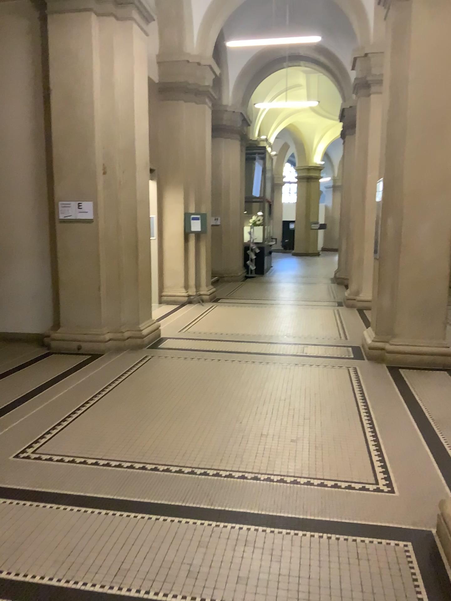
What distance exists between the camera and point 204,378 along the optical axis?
4.94 meters

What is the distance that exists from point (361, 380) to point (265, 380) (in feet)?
3.05

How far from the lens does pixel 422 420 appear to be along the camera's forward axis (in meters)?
3.92

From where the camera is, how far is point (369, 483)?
2.94 m

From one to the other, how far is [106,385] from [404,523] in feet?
9.70

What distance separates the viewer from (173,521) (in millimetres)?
2557

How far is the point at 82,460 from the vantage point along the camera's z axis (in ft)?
10.5

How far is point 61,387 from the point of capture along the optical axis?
15.0ft

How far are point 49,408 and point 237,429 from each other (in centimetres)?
156

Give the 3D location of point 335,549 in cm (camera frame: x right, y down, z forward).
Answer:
(52, 120, 235)

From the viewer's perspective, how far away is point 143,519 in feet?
8.46

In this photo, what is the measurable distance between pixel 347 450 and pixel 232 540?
1.26m

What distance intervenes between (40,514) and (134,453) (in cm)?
77

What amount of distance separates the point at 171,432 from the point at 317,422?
1.12 meters

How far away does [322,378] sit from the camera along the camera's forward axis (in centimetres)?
491

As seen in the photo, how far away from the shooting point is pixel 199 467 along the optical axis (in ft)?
10.3

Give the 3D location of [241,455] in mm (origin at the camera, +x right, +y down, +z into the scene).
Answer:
(115, 1068, 3301)

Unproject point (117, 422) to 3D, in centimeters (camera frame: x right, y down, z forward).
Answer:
(-82, 98, 382)
